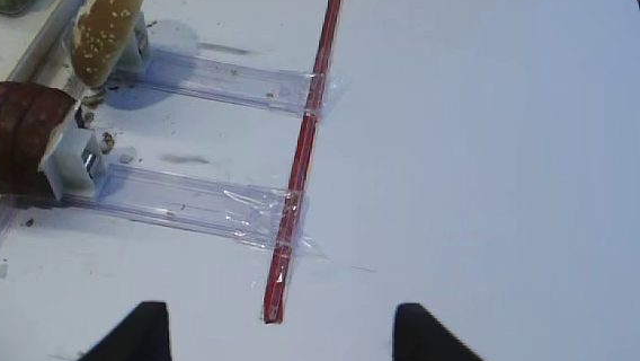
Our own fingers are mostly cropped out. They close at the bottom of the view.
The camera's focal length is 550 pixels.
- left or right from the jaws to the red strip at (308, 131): Right
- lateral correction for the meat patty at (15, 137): Left
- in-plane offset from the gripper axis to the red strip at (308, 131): Right 1.9 cm / down 2.6 cm
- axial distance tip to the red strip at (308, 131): 26.9 cm
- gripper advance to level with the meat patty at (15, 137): 18.3 cm
